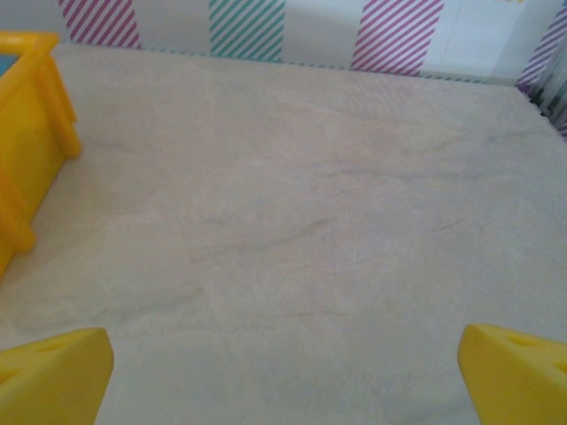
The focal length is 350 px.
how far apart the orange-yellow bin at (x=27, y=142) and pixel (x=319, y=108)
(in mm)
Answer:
244
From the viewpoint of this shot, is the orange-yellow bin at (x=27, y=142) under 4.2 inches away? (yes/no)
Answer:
no
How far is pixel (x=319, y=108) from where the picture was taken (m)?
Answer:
0.346
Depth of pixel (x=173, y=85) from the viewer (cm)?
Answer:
35.5
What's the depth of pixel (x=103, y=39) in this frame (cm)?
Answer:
42.5
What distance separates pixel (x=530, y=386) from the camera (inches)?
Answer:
2.7
